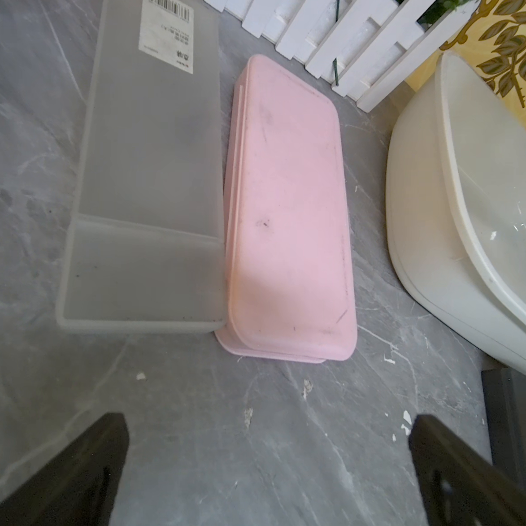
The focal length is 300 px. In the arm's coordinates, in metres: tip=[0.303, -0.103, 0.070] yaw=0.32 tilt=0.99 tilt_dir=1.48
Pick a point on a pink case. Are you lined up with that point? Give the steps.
Pink case: pixel (289, 210)
Going straight down, the gripper lands at: (192, 419)
Gap right in the image ≈ 0.042 m
Gap up in the image ≈ 0.109 m
Image right, in the arm's axes = (cos(yaw), sin(yaw)) = (cos(0.32), sin(0.32)) = (0.949, 0.315)
Image up, in the arm's axes = (-sin(yaw), cos(yaw)) = (-0.315, 0.949)
Move = gap right × image right + gap up × image up = 0.042 × (0.949, 0.315) + 0.109 × (-0.315, 0.949) = (0.006, 0.117) m
New position = tip + move = (0.303, -0.103) + (0.006, 0.117) = (0.309, 0.014) m
Length of the move = √(0.006² + 0.117²) = 0.117 m
Lined up (within 0.02 m)? 0.117 ≥ 0.02, so no
